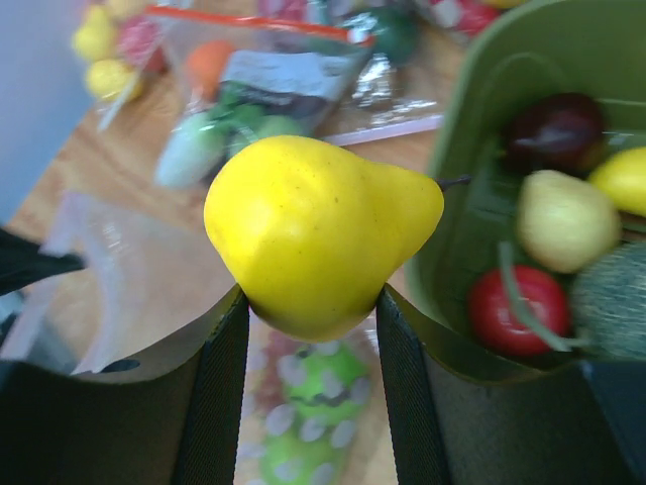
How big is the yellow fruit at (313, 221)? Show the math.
Physical span: about 6.4 cm
Edges: (232, 157), (385, 279)
Apparent span = sqrt((385 - 232)^2 + (279 - 157)^2) = 196 px
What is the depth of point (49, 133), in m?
0.709
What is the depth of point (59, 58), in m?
0.662
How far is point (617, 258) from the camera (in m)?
0.288
